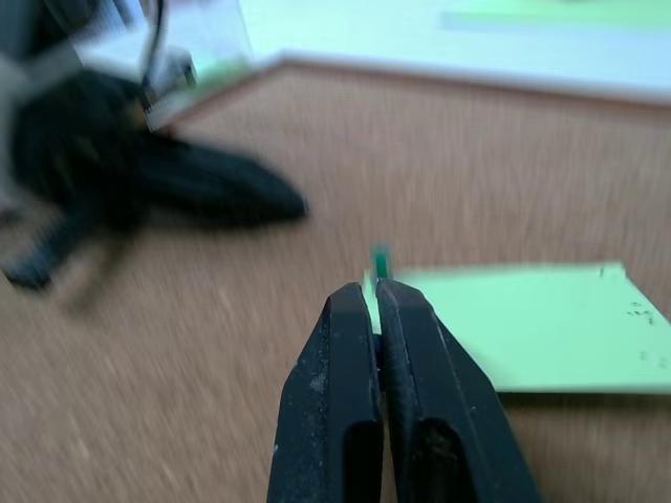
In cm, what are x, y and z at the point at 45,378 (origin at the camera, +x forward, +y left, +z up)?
(13.2, 9.2, -4.0)

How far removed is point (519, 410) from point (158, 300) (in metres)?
0.12

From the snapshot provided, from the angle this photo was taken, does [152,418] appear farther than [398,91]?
No

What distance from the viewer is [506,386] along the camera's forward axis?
0.10 meters

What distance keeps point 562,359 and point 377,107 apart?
0.18 meters

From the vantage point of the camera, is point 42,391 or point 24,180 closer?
point 42,391

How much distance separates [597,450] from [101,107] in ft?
0.60

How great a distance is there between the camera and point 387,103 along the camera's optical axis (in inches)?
9.54

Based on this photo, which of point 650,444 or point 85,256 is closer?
point 650,444

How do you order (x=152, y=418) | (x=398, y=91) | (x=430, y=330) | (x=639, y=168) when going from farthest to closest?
(x=398, y=91) > (x=639, y=168) > (x=152, y=418) > (x=430, y=330)

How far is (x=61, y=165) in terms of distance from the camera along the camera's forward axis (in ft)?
0.52

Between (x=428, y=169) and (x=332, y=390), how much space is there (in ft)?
0.46

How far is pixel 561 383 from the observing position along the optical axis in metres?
0.10

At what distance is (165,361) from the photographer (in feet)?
0.42

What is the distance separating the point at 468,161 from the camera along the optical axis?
182 mm

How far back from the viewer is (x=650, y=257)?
126 millimetres

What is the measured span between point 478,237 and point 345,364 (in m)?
0.10

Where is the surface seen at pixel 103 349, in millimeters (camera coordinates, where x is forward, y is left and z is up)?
(137, 76, -32)

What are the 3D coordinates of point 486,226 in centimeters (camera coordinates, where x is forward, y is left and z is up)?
(14.9, -5.7, 1.0)

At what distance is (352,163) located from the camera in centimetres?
19.7

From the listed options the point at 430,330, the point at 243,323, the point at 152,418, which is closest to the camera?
the point at 430,330

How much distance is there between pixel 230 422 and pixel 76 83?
13.4 centimetres

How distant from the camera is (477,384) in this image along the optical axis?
0.216 feet
